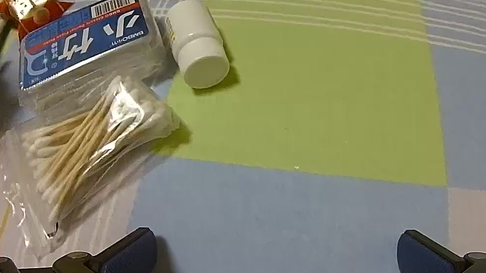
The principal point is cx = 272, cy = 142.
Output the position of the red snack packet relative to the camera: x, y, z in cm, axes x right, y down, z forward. (-17.6, -9.7, 19.8)
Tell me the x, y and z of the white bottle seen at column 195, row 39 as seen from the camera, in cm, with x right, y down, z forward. (-4.2, -5.3, 17.7)
